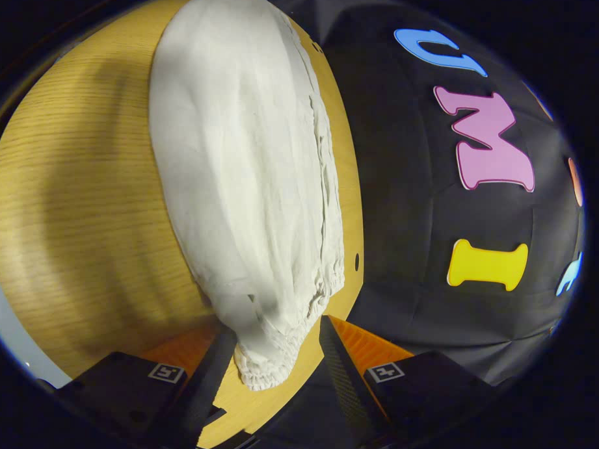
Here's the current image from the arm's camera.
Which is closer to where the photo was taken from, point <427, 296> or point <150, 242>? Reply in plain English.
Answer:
Point <150, 242>, it seems.
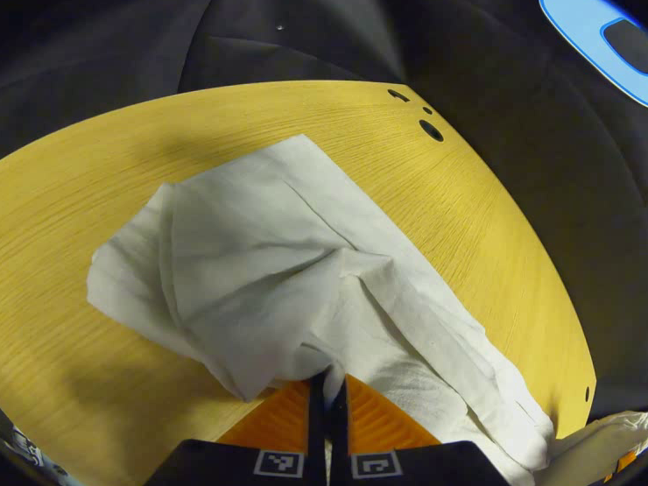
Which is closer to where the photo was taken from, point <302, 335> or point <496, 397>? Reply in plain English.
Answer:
Point <302, 335>, it seems.
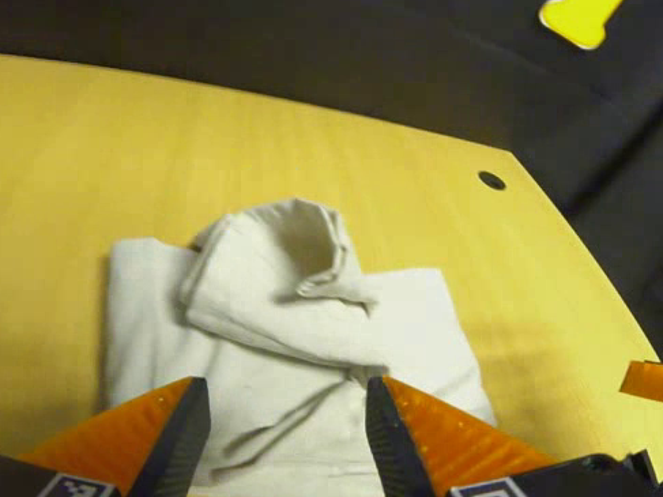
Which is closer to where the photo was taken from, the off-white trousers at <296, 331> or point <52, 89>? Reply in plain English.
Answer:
The off-white trousers at <296, 331>, it seems.
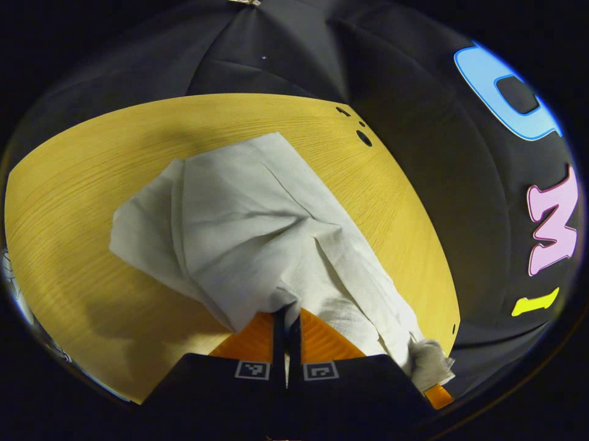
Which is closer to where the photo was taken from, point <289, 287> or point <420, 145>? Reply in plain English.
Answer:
Point <289, 287>, it seems.
